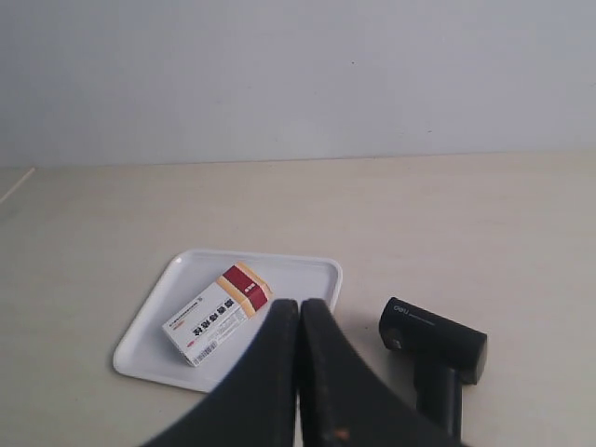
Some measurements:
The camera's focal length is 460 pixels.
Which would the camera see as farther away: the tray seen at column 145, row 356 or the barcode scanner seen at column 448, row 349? tray
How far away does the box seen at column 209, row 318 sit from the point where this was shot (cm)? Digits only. 53.9
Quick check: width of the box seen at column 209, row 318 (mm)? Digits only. 62
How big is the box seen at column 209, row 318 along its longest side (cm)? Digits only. 12.3
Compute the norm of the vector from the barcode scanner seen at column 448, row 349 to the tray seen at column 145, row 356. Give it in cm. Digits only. 36.6
